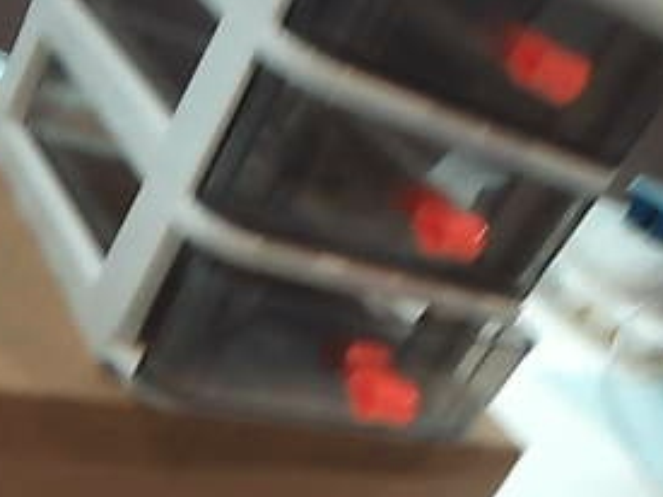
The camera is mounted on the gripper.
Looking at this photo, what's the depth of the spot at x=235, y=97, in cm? about 28.2 cm
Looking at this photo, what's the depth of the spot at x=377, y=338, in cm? about 34.0 cm
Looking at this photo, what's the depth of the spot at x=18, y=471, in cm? about 29.4 cm
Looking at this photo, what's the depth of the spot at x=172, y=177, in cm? about 29.5 cm
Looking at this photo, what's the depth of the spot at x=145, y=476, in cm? about 31.8 cm
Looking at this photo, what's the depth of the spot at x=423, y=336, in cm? about 34.8 cm
